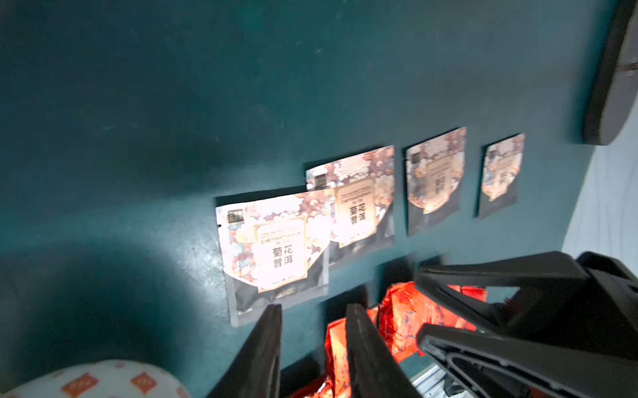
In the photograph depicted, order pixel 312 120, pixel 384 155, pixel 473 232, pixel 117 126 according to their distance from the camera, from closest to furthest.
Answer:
pixel 117 126 → pixel 312 120 → pixel 384 155 → pixel 473 232

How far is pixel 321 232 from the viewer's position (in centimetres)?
17.6

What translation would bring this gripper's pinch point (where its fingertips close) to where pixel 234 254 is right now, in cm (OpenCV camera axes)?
(-5.4, -1.2, 5.3)

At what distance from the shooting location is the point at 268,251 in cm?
15.9

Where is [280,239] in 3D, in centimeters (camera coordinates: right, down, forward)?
(-2.5, 3.2, 16.1)

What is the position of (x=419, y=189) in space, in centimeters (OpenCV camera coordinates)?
(9.9, -0.3, 21.3)

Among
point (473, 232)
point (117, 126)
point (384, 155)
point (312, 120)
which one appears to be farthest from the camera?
point (473, 232)

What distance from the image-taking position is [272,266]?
0.16m

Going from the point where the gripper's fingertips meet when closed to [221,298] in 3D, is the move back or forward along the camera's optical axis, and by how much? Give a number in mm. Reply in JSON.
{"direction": "forward", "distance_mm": 57}

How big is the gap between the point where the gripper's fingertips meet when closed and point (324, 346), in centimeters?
14.4

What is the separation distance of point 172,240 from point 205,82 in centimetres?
8.5

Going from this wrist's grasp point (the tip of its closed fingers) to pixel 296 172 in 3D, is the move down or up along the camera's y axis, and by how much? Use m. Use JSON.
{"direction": "up", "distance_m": 0.064}

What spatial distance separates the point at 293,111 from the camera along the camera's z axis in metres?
0.14

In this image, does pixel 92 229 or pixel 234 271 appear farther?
pixel 234 271

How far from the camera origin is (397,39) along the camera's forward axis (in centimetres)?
16.2

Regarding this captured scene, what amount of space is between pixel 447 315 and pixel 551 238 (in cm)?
33.9

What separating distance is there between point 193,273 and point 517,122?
361mm

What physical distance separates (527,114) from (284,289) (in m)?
0.33

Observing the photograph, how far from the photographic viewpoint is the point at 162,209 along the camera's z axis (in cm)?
12.3

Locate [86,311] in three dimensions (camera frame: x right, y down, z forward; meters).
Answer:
(-0.123, 0.060, 0.119)

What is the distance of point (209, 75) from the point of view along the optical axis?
0.12 meters

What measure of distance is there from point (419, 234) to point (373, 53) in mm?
166

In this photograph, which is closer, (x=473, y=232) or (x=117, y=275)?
(x=117, y=275)

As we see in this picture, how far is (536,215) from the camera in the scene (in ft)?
1.16

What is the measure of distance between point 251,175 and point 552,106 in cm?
39.2

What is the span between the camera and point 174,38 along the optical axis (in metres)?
0.11

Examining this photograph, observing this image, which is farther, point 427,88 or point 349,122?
point 427,88
